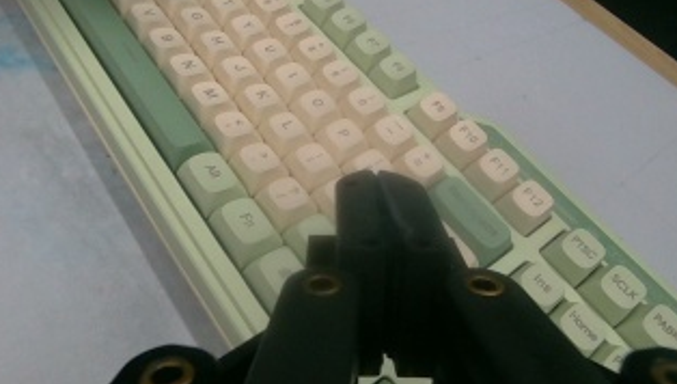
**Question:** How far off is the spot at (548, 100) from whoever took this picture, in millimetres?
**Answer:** 308 mm

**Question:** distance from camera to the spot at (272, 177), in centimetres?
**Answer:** 17.4 cm

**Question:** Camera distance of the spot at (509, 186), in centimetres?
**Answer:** 19.4 cm

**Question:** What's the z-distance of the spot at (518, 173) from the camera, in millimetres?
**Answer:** 195 mm

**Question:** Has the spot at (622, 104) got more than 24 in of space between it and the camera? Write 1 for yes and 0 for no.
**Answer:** 0

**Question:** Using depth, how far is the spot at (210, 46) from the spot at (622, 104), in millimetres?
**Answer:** 283 mm

